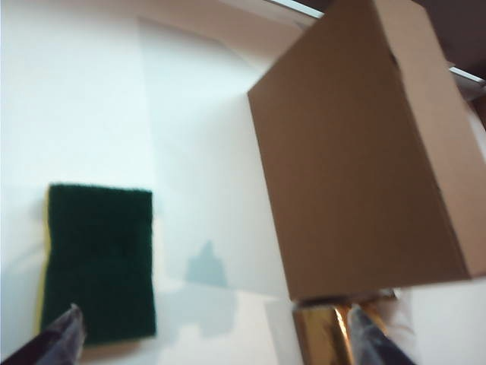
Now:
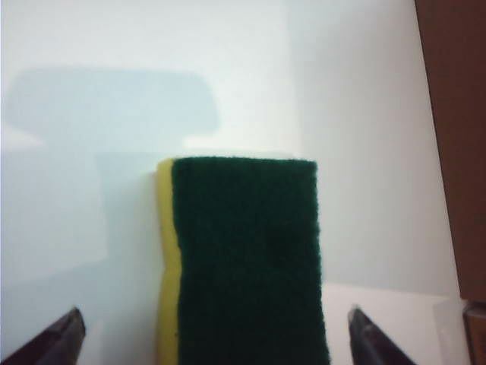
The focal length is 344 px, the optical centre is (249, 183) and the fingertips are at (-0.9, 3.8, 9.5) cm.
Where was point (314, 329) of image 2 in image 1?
[146, 298]
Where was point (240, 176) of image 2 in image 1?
[97, 196]
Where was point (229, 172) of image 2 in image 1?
[89, 194]
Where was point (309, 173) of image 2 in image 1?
[147, 198]
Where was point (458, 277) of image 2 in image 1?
[287, 283]
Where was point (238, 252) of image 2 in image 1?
[92, 245]
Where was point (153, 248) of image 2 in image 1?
[38, 247]
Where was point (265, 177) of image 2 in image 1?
[115, 199]
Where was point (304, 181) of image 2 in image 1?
[143, 203]
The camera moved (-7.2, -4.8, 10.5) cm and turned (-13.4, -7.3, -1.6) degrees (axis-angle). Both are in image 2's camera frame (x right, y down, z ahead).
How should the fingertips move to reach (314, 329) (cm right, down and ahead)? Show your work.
Same point in image 1: (146, 298)
Lens distortion: small
Without the rotation = (146, 298) rotated by (13.4, 7.3, 1.6) degrees = (194, 209)
Parallax in x = 194 - 314 = -120 px
Pixels from centre = 194 - 249 = -55 px
Depth = (focal length * move right - pixels from centre * move ahead) / parallax = (344 * (-7.2) - (-55) * 10.5) / (-120) = (-2476.8 - (-577.5)) / (-120) = -1899.3 / (-120) = 15.8 cm
Right of the camera = (x - centre x) * depth / focal length = (314 - 249) * 15.8 / 344 = 3.0 cm
Down from the camera = (y - centre y) * depth / focal length = (329 - 183) * 15.8 / 344 = 6.7 cm
From the fingertips = (right, down, depth) - fingertips = (3.0, 6.7, 15.8) - (-0.9, 3.8, 9.5) = (3.9, 2.9, 6.3) cm
Would closing now pinch that exact spot? no
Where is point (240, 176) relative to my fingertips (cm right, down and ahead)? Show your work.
Same point in image 1: (97, 196)
Lens distortion: small
Without the rotation = (97, 196) rotated by (13.4, 7.3, 1.6) degrees = (145, 112)
Parallax in x = 145 - 240 = -95 px
Pixels from centre = 145 - 249 = -104 px
Depth = (focal length * move right - pixels from centre * move ahead) / parallax = (344 * (-7.2) - (-104) * 10.5) / (-95) = (-2476.8 - (-1092)) / (-95) = -1384.8 / (-95) = 14.6 cm
Right of the camera = (x - centre x) * depth / focal length = (240 - 249) * 14.6 / 344 = -0.4 cm
Down from the camera = (y - centre y) * depth / focal length = (176 - 183) * 14.6 / 344 = -0.3 cm
From the fingertips = (right, down, depth) - fingertips = (-0.4, -0.3, 14.6) - (-0.9, 3.8, 9.5) = (0.5, -4.1, 5.1) cm
Would closing now pinch that exact spot? no
